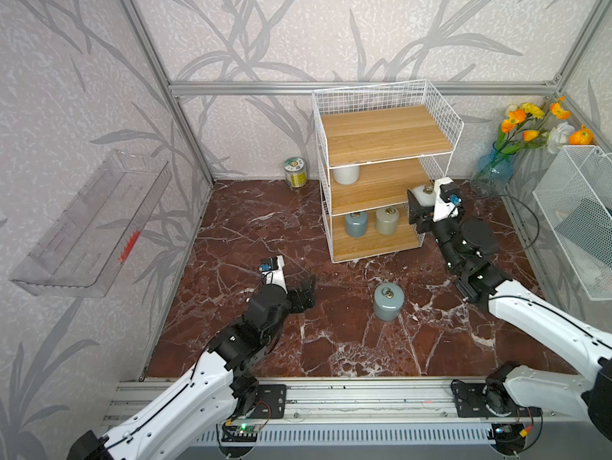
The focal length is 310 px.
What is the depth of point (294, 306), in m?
0.720
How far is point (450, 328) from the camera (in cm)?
86.9
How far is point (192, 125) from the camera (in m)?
1.071
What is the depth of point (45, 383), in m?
0.593
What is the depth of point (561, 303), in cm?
95.3
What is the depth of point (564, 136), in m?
0.859
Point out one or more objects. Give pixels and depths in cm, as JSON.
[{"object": "orange yellow artificial flowers", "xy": [525, 126], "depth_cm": 104.2}, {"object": "small blue-grey canister", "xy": [357, 222], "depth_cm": 99.9}, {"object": "blue glass vase", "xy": [491, 178], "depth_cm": 113.5}]
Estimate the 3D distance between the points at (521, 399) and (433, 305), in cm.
31.8
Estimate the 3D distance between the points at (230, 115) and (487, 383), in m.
1.057
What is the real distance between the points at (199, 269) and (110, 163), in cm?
39.7
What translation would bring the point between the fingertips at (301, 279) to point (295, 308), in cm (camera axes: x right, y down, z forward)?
-0.1, 4.6, -9.3
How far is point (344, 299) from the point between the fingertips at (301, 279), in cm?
17.7
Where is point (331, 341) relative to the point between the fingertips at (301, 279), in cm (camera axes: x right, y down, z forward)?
7.6, 17.7, 3.3
